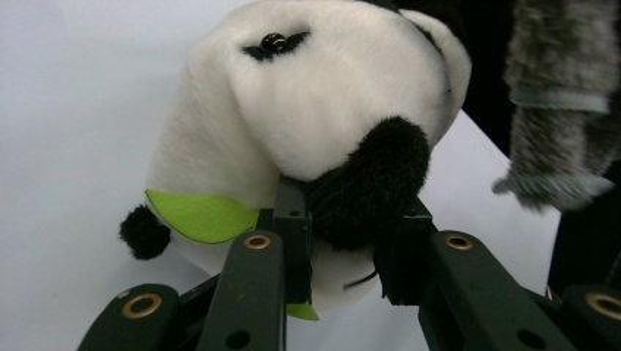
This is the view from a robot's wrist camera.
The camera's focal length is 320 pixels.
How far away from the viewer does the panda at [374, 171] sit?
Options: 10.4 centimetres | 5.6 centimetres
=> 10.4 centimetres
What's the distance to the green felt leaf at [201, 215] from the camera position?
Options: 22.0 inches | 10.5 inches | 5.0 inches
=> 5.0 inches
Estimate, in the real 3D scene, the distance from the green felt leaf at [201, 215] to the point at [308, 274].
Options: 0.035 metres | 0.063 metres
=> 0.063 metres
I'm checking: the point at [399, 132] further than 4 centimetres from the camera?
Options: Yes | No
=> Yes
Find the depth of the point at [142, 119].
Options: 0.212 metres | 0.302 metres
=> 0.212 metres
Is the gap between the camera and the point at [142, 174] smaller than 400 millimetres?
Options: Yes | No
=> Yes
